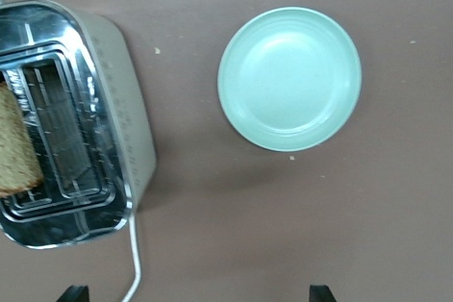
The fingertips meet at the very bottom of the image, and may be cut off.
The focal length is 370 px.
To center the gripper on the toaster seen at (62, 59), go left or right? left
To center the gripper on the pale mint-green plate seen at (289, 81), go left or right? right
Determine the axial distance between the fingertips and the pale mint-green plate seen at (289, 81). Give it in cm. 38.7 cm
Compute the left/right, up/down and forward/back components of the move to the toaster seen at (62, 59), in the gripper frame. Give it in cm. left by 14.4 cm, up by 13.3 cm, forward by 19.9 cm
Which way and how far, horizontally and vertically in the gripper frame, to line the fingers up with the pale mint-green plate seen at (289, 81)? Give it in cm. right by 10.3 cm, up by 13.1 cm
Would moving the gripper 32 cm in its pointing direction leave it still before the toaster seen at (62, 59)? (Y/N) N
